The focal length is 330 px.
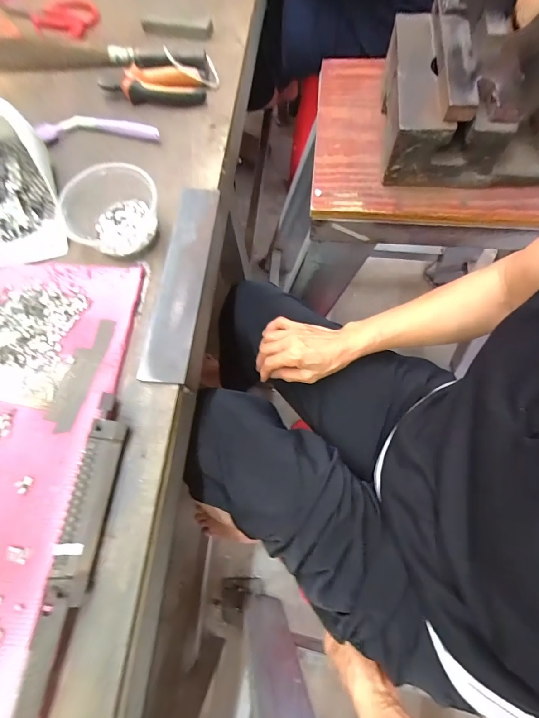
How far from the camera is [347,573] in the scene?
32.2 cm

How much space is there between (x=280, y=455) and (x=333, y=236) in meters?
0.32

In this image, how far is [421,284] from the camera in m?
1.15

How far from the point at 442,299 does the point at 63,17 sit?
734 mm

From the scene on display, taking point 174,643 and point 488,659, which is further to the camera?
point 174,643

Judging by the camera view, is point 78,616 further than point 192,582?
No

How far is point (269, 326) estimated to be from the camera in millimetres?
479

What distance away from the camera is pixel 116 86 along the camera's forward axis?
0.46 meters

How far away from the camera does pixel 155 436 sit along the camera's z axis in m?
0.33

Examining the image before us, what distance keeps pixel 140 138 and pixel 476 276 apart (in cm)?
47.1

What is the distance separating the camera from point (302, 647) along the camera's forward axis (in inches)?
27.78

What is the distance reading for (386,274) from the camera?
1.11m

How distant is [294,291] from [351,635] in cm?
49.3

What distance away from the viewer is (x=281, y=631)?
0.76 m

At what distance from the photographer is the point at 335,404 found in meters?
0.46

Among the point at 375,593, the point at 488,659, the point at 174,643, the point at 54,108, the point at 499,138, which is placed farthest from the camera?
the point at 174,643

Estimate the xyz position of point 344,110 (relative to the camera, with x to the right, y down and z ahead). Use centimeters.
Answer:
(11.4, -37.9, 50.1)

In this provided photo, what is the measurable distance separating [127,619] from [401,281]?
113.6 cm

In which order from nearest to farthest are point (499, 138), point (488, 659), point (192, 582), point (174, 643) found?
1. point (488, 659)
2. point (499, 138)
3. point (174, 643)
4. point (192, 582)

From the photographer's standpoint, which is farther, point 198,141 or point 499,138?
point 198,141

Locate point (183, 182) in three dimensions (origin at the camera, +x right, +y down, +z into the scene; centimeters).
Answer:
(-11.2, -22.9, 42.7)

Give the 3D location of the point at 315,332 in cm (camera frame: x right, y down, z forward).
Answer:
(6.2, -3.6, 45.0)

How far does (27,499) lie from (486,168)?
62.7 centimetres
